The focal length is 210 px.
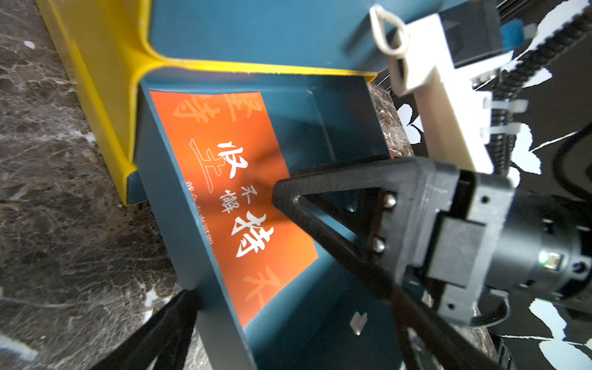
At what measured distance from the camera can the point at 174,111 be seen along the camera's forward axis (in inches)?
4.93

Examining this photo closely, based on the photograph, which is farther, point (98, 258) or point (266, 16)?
point (98, 258)

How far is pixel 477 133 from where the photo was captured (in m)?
0.11

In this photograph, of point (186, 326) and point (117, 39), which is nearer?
point (117, 39)

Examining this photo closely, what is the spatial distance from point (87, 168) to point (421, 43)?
23.8 cm

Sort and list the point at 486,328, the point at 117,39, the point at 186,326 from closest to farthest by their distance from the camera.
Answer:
1. the point at 117,39
2. the point at 186,326
3. the point at 486,328

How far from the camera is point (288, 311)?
15.7 cm

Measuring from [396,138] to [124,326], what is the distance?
637 mm

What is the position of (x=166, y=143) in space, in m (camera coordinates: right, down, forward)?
(-0.043, -0.012, 0.072)

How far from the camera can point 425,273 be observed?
0.331ft

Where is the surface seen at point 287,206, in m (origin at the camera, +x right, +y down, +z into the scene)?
(-0.002, 0.014, 0.121)

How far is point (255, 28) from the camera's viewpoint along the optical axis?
7.1 cm

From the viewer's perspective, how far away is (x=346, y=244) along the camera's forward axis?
0.11 meters

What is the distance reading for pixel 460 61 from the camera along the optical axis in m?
0.11

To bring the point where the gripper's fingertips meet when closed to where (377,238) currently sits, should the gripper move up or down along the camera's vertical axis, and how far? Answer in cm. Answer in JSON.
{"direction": "up", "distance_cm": 2.4}

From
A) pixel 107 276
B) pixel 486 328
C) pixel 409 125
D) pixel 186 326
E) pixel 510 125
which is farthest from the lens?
pixel 409 125

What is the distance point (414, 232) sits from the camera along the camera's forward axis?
0.09 meters

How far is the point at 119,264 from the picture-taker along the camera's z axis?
0.506 feet

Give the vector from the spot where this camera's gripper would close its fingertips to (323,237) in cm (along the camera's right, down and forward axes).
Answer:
(1.7, -2.2, 1.4)

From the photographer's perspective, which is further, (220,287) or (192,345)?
(192,345)

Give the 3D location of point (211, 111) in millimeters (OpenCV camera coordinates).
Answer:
(-54, -44, 143)

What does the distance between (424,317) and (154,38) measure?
0.393 ft

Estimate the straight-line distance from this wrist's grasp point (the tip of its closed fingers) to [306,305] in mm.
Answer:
88

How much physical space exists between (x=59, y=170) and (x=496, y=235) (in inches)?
10.67

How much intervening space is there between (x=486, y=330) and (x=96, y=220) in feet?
2.52

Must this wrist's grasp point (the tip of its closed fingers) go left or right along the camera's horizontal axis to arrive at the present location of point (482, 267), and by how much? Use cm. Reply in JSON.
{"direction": "right", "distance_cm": 8.7}

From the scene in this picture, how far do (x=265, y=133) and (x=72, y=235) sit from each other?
153mm
